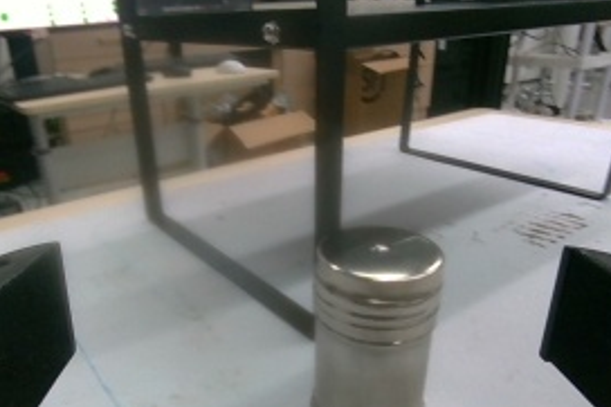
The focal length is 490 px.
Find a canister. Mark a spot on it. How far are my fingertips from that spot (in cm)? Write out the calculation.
Where the fingertips would meet: pixel (298, 275), depth ≈ 11.4 cm
Canister: pixel (376, 345), depth ≈ 15.1 cm
Ahead = object depth − fingertip depth = 15.1 − 11.4 = 3.7 cm
Right of the fingertips ≈ 2.8 cm
Down from the fingertips ≈ 2.4 cm
Distance = √(ahead² + right² + down²) = √(3.7² + 2.8² + 2.4²) = 5.2 cm
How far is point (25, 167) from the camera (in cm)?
252.7
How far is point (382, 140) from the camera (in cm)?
59.1
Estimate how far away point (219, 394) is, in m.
0.21
